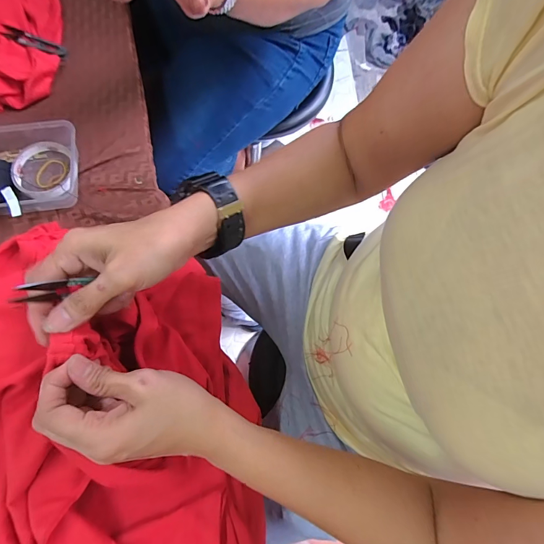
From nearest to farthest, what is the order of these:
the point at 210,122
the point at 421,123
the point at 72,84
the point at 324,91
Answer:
the point at 421,123 → the point at 72,84 → the point at 210,122 → the point at 324,91

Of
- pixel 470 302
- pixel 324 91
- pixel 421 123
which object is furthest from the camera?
pixel 324 91

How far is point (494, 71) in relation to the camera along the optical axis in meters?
0.230

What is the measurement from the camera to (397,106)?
29.6 centimetres

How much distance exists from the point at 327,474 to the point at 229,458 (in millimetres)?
87

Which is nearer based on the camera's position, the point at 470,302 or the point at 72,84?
the point at 470,302

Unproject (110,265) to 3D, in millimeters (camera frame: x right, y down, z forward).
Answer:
(-112, -4, 230)

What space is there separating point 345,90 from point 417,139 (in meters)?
1.210

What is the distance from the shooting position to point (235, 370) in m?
0.409

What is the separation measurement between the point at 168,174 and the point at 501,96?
573 mm

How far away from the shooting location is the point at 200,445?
22.7 cm

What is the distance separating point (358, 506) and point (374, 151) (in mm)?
298

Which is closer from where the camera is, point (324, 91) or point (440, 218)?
point (440, 218)

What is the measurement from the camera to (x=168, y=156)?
0.674 m

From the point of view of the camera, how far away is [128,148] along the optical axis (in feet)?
1.634

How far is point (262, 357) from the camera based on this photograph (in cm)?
60.1

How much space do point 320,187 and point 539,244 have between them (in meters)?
0.187

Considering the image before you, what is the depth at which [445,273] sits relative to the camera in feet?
0.853

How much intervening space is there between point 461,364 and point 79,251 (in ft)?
0.896

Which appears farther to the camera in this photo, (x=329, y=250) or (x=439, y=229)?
(x=329, y=250)

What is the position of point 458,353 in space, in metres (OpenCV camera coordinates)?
(0.125, 0.058, 0.248)

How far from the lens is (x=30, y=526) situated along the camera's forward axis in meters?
0.246

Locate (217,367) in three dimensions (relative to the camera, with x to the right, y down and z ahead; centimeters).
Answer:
(-6.4, 11.1, 38.3)
